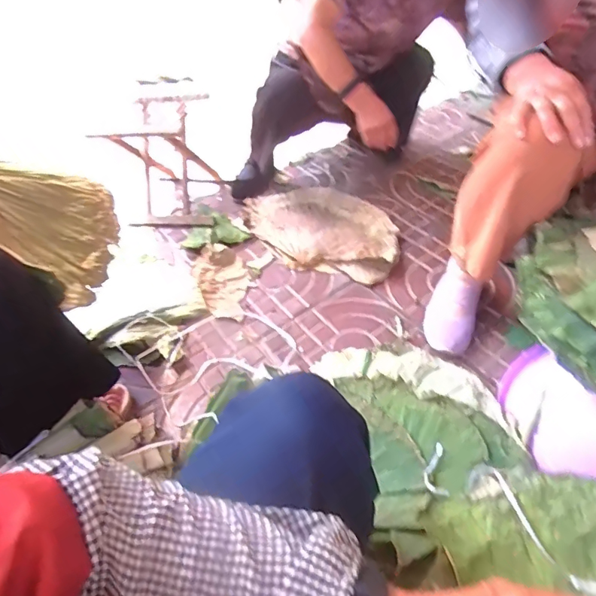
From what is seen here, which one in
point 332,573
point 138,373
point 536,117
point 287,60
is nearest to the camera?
point 332,573

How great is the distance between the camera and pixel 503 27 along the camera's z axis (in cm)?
83.0

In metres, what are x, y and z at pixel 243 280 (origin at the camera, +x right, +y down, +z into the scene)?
(-0.141, -0.046, 1.182)

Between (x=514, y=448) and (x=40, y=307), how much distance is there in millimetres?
779

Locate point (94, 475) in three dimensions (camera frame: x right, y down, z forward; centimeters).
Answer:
(-12.9, 11.3, 29.0)

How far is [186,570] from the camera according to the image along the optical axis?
0.281 meters

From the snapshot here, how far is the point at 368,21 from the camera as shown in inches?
45.29

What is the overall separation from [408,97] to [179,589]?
131.4 cm

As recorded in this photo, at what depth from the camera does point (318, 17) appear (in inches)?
44.02

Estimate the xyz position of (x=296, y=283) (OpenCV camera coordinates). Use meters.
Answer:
(-0.003, -0.038, 1.183)

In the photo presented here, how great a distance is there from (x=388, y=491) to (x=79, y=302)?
0.645 metres

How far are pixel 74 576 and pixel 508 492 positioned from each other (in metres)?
0.407

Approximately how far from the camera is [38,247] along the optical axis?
2.887 ft

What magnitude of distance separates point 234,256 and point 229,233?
13.0cm

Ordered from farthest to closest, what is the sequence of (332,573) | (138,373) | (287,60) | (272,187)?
(272,187) → (287,60) → (138,373) → (332,573)

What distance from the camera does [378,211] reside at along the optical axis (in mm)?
1313

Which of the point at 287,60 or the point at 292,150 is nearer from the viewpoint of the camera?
the point at 287,60

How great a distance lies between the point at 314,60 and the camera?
1189mm

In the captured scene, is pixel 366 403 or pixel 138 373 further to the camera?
pixel 138 373

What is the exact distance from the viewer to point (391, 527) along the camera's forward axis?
0.643 meters

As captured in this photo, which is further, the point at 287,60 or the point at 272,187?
the point at 272,187

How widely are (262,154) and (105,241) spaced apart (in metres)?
0.539

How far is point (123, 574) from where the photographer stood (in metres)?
0.272
